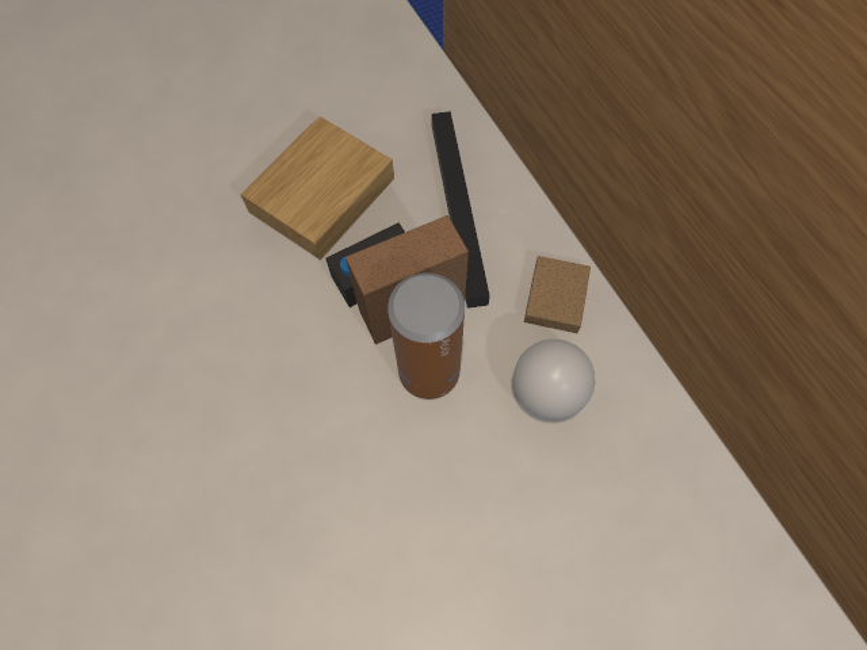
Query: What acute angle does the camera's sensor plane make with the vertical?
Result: 66°
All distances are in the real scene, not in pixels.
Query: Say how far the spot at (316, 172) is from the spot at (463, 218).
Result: 5.7 inches
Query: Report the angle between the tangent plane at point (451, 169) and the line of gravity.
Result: 89°
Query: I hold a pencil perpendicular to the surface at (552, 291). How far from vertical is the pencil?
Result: 0°
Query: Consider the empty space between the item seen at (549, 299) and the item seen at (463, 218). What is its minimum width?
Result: 1.3 inches
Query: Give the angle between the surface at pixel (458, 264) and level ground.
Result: 90°
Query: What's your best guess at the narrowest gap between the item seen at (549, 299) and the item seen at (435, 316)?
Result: 2.7 inches
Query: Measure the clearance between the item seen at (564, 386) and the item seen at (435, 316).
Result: 1.7 inches
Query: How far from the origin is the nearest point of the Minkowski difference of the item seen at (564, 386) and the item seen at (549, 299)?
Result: 1.1 inches
